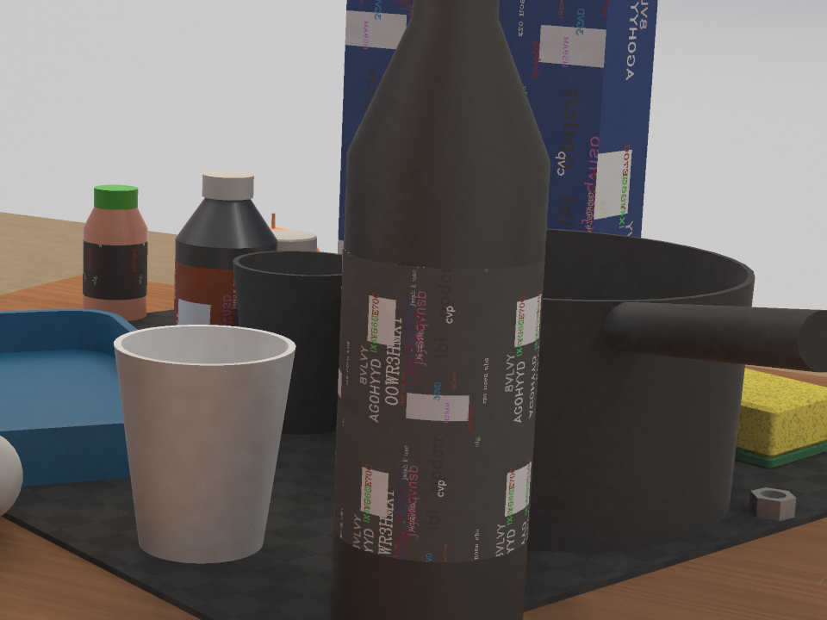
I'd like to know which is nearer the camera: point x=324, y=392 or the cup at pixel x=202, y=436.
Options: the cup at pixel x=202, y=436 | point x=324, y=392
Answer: the cup at pixel x=202, y=436
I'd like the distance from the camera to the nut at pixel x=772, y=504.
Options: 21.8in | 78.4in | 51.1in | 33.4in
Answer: 33.4in
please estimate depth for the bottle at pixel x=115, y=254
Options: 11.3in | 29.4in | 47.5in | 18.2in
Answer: 47.5in
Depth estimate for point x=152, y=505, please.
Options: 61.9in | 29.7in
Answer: 29.7in
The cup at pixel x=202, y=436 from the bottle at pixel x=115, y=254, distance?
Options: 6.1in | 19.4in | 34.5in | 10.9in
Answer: 19.4in
